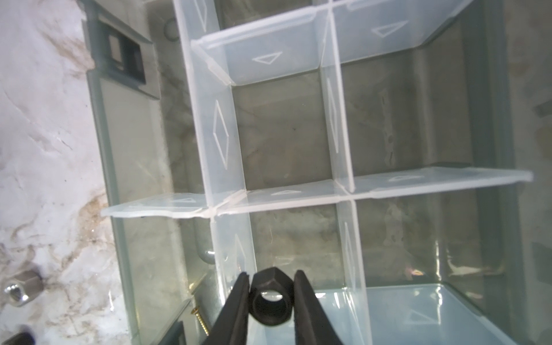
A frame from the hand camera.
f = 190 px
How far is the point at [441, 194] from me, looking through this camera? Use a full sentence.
From where the picture was taken, the point at [441, 194] is about 12.7 cm away.

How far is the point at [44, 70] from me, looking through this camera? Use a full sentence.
From where the picture was taken, the point at [44, 70] is about 16.6 cm away.

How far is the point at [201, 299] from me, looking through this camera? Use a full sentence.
From where the picture was taken, the point at [201, 299] is about 15.6 cm away.

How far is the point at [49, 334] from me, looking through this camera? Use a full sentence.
From where the picture was taken, the point at [49, 334] is about 18.3 cm away.

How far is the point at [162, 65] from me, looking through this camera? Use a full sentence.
From where the picture was taken, the point at [162, 65] is about 15.0 cm away.

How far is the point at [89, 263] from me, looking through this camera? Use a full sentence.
From where the picture was taken, the point at [89, 263] is about 17.2 cm away.

